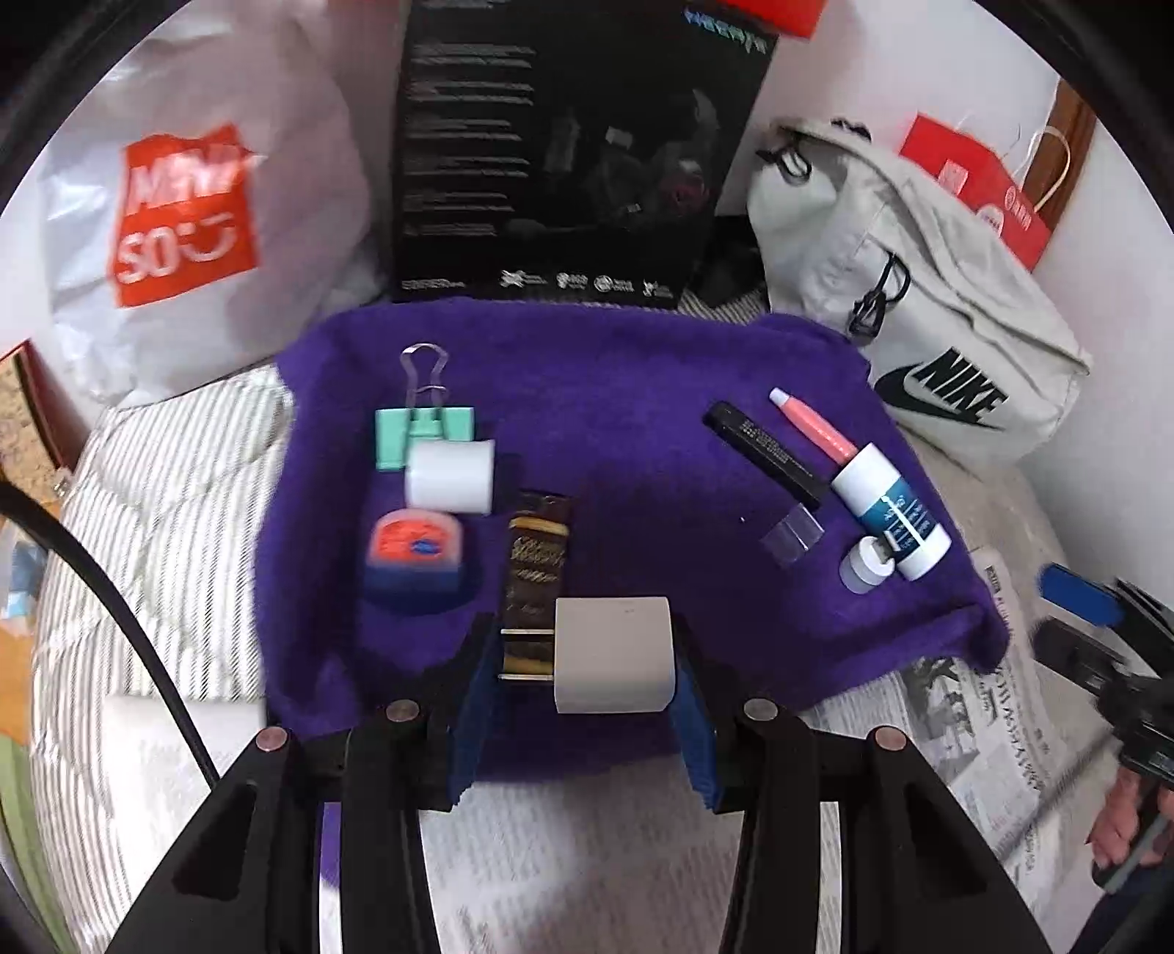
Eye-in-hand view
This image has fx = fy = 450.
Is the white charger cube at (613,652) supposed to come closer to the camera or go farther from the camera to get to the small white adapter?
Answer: farther
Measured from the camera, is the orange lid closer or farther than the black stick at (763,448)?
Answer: closer
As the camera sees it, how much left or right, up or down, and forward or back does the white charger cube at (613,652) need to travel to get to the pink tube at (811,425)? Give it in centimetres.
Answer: 13.4 centimetres to the right; 8.5 centimetres up; 14.7 centimetres forward
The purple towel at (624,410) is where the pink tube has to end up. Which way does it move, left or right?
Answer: left
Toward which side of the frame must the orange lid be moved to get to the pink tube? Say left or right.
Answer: right
